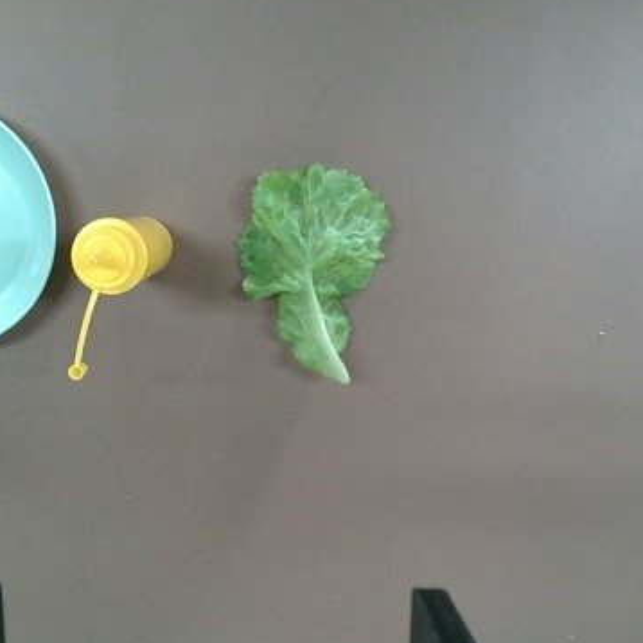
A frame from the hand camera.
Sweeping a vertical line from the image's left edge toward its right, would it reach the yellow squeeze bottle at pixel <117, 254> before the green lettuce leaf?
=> yes
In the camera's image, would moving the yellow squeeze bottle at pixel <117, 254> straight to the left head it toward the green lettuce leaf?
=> no
